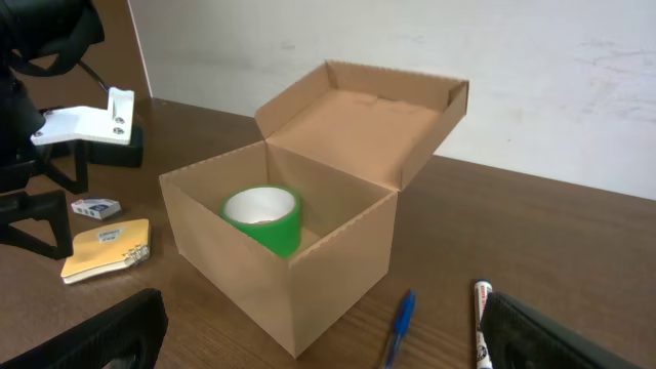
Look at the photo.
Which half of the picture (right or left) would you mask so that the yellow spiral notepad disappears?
left
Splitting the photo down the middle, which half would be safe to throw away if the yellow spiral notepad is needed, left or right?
right
